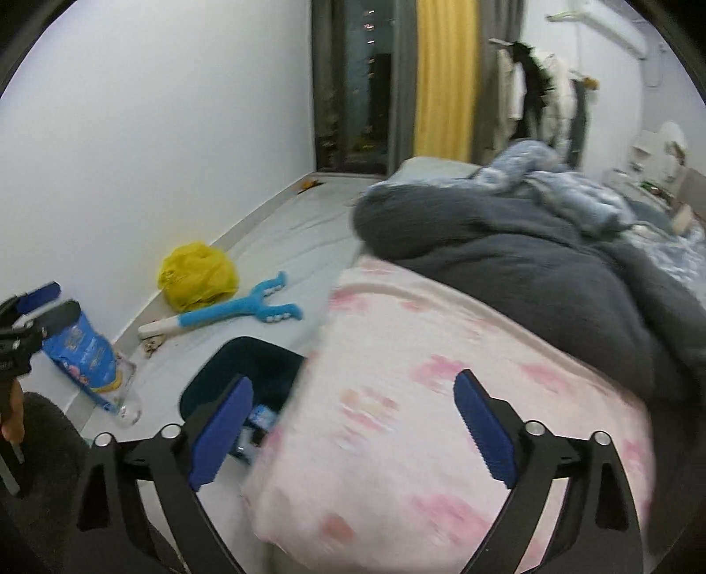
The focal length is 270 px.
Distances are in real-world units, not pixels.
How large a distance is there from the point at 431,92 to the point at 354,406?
200.3cm

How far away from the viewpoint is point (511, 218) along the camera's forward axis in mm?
369

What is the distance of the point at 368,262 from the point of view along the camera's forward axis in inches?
16.10

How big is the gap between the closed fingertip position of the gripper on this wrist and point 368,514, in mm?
127

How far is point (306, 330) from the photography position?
2.987ft

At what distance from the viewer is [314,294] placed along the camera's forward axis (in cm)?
106.1

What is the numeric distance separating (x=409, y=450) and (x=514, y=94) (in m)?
1.899

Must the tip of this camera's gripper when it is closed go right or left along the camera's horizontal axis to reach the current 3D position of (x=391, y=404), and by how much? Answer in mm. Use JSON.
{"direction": "right", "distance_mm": 33}

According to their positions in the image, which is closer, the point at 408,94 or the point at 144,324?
the point at 144,324

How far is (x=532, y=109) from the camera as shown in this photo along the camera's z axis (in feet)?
3.730

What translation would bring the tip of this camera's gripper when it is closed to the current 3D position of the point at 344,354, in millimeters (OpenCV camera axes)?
(-9, 23, 150)

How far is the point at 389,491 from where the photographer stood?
0.547ft

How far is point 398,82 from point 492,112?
673 millimetres

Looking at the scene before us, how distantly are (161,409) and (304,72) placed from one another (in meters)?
2.399

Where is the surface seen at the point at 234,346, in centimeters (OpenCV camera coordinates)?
(-23.7, 9.8, 50.6)

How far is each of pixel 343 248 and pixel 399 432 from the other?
118.6 cm

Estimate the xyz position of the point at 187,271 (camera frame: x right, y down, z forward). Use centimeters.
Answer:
(-65.3, -10.6, 93.3)

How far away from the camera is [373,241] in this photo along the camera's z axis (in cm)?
40.3

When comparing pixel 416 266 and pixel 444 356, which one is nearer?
pixel 444 356

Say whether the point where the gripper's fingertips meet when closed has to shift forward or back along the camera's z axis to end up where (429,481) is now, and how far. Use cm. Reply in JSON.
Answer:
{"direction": "forward", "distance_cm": 3.9}

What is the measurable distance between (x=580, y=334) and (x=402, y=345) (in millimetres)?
227

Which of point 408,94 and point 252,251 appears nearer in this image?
point 252,251

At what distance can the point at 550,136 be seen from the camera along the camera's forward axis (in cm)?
131.3

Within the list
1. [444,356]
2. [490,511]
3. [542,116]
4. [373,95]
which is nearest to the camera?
[490,511]

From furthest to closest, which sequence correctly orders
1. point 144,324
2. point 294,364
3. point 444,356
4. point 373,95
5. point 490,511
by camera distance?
point 373,95 → point 144,324 → point 294,364 → point 444,356 → point 490,511

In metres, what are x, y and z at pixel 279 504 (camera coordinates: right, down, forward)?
(-0.060, 0.169, 0.169)

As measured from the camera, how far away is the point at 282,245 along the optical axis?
1.366 metres
